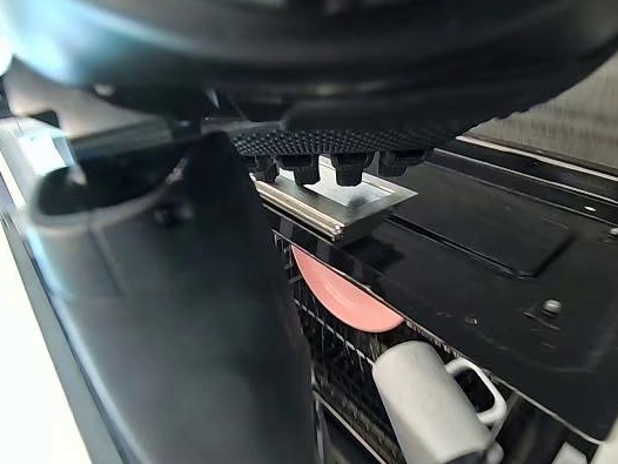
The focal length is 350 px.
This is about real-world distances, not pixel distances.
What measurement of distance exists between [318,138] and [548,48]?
0.040m

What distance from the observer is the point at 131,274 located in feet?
0.162

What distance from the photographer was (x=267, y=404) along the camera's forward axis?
0.061 m

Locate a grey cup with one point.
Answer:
[427,423]

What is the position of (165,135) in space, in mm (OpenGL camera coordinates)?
(-20, 13, -51)

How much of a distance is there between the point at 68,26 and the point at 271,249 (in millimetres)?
40

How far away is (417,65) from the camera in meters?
0.048

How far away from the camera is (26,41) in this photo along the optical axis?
0.157 feet

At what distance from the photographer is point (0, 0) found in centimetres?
4.6

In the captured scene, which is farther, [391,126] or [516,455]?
[516,455]

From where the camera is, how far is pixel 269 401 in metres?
0.061

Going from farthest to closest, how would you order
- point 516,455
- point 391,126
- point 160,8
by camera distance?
1. point 516,455
2. point 391,126
3. point 160,8

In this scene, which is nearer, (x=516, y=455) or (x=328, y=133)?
(x=328, y=133)

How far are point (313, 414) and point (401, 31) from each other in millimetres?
69

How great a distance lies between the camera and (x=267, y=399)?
6.1 centimetres

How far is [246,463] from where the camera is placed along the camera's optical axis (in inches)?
2.37

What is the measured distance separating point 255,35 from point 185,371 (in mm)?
47

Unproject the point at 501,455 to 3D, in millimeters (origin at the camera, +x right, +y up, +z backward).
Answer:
(125, -146, -216)
